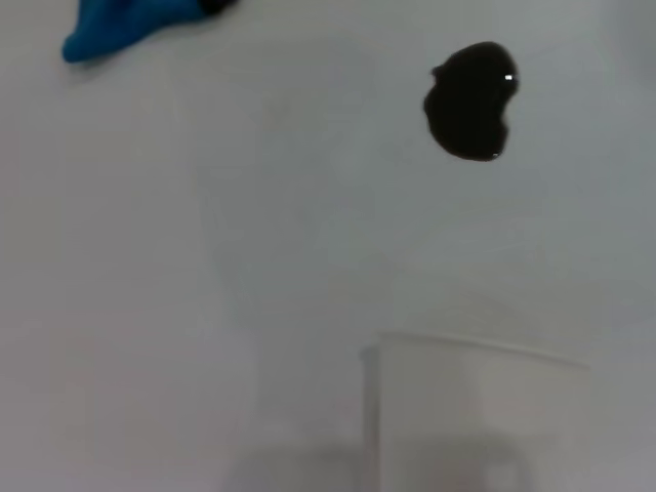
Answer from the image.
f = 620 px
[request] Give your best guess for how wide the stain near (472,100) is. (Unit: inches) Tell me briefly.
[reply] The stain near (472,100) measures 1.4 inches across.
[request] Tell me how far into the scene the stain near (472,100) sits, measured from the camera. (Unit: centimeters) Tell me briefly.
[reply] The range from the camera to the stain near (472,100) is 28.3 centimeters.
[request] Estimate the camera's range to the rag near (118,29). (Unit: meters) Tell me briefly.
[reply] In this image, the depth of the rag near (118,29) is roughly 0.347 meters.
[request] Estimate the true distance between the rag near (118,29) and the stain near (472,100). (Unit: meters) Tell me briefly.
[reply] Taking depth into account, the rag near (118,29) and the stain near (472,100) are 0.198 meters apart.
